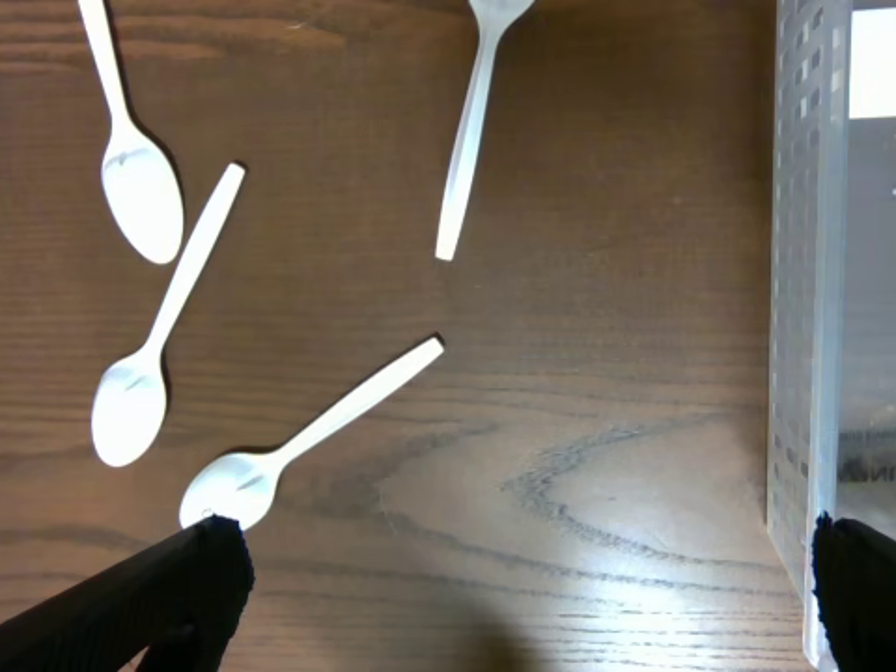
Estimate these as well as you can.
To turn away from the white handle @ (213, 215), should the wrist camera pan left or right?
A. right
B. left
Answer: A
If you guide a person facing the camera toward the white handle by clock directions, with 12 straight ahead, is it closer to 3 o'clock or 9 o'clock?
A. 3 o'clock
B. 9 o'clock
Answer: A
